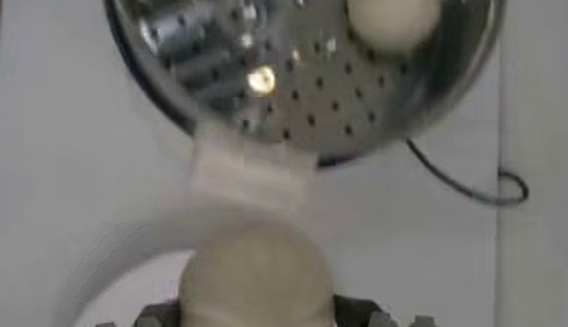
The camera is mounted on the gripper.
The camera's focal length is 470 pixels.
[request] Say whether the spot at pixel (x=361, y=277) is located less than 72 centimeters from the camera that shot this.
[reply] Yes.
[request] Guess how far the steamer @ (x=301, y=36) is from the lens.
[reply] The estimated depth of the steamer @ (x=301, y=36) from the camera is 40.4 centimeters.
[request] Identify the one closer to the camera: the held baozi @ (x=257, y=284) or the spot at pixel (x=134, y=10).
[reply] Of the held baozi @ (x=257, y=284) and the spot at pixel (x=134, y=10), the lower depth value goes to the held baozi @ (x=257, y=284).
